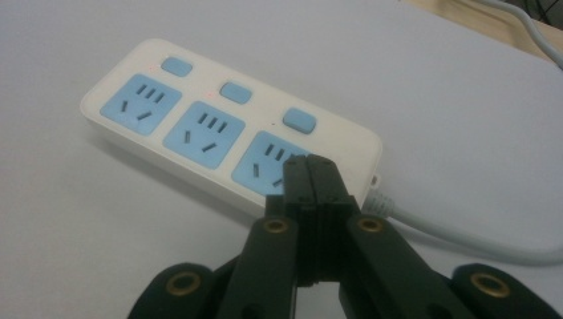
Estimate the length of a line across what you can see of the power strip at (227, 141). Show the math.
Physical span ≈ 7.2 cm
Opposite edges: (206, 190), (254, 80)
Span in the image = √((254 − 206)² + (190 − 80)²) = 120 px
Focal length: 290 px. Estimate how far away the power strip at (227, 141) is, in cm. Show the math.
Depth = focal length × physical span ÷ span in the image = 290 × 7.2 ÷ 120 = 17.4 cm
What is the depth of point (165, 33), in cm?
22.9
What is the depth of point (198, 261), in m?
0.157
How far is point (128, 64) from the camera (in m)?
0.177
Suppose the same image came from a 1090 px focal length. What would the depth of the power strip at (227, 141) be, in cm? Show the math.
Depth = focal length × physical span ÷ span in the image = 1090 × 7.2 ÷ 120 = 65.4 cm
